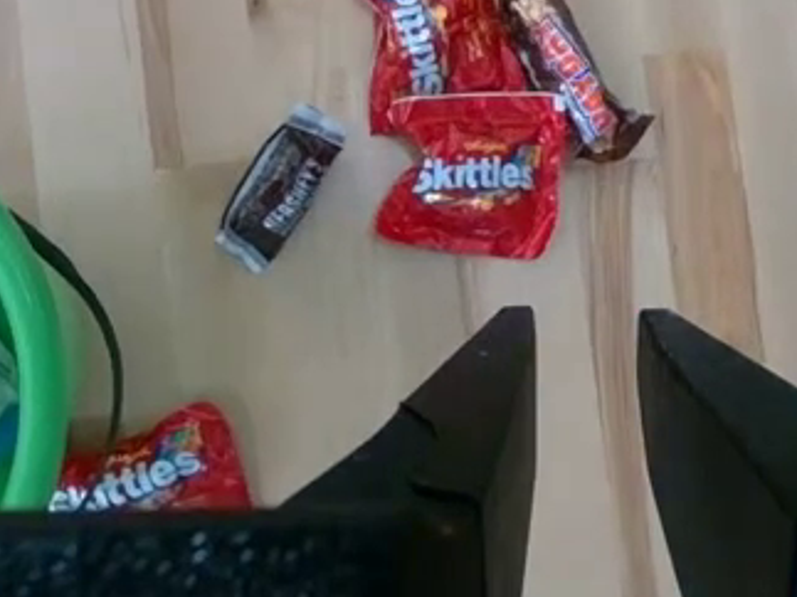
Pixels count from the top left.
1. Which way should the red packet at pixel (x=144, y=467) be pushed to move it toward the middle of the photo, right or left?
right
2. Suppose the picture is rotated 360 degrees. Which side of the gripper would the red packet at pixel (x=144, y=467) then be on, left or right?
left
